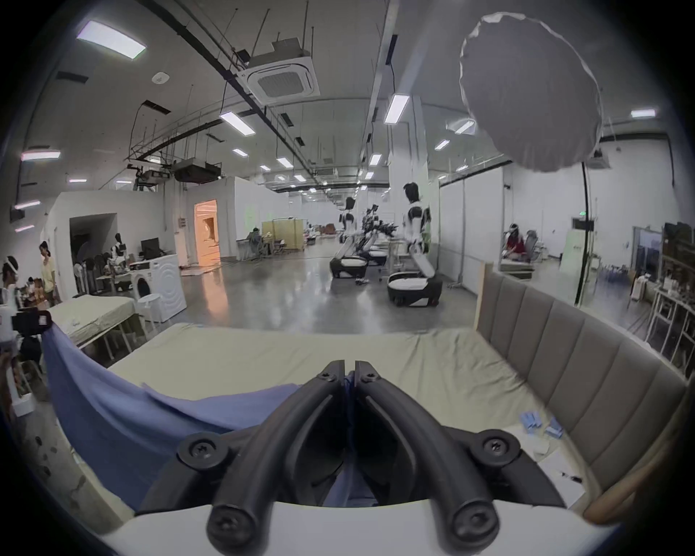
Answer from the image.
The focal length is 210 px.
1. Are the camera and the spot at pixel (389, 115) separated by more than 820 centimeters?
No.
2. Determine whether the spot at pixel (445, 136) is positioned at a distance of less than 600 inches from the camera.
Yes.
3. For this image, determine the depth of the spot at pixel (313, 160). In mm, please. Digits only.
7770
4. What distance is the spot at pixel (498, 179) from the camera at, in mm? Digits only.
1901
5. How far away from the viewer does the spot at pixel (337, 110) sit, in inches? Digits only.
201.1
